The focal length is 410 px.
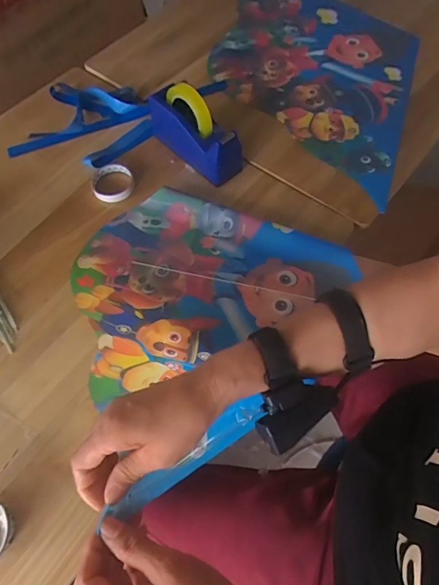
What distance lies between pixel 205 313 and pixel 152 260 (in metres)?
0.144

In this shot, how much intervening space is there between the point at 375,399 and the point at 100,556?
431 mm

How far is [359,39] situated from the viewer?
110.3 centimetres

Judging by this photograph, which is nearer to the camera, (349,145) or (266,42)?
(349,145)

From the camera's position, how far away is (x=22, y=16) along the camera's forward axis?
1019 millimetres

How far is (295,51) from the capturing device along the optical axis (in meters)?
1.060

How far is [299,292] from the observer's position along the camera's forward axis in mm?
696

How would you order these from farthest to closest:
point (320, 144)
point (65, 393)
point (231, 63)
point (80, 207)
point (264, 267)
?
point (231, 63) > point (320, 144) > point (80, 207) > point (264, 267) > point (65, 393)

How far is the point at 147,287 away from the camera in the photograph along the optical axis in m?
0.703

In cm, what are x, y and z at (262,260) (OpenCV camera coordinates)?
(7.6, -5.7, 72.0)

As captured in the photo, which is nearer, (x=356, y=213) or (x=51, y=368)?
(x=51, y=368)

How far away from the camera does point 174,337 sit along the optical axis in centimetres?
65.6

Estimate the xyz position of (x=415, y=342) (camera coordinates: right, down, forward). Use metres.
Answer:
(0.173, 0.044, 0.360)

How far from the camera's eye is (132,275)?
72.0 cm

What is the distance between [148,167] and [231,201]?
0.643 ft

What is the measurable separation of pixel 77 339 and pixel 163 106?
47.9cm

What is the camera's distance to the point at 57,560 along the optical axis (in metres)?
0.516

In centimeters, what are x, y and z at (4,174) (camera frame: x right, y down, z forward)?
(-45.1, -24.8, 85.5)

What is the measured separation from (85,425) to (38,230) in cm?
36.8

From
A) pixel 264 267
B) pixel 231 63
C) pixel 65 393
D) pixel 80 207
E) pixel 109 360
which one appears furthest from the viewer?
pixel 231 63

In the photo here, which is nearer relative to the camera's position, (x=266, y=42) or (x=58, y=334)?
(x=58, y=334)

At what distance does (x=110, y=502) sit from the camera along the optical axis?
0.339 metres

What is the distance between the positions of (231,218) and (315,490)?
46.9cm
